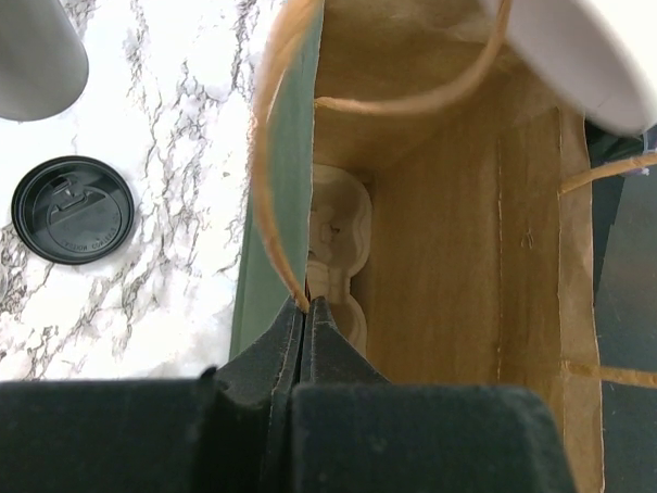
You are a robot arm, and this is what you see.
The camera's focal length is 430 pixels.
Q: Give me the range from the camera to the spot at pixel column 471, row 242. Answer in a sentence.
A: The distance between the camera and the spot at pixel column 471, row 242 comes out to 24.3 cm.
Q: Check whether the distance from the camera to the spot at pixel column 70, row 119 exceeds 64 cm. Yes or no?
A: No
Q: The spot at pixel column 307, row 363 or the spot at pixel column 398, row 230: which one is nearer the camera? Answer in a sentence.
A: Measured from the camera, the closer of the spot at pixel column 307, row 363 and the spot at pixel column 398, row 230 is the spot at pixel column 307, row 363.
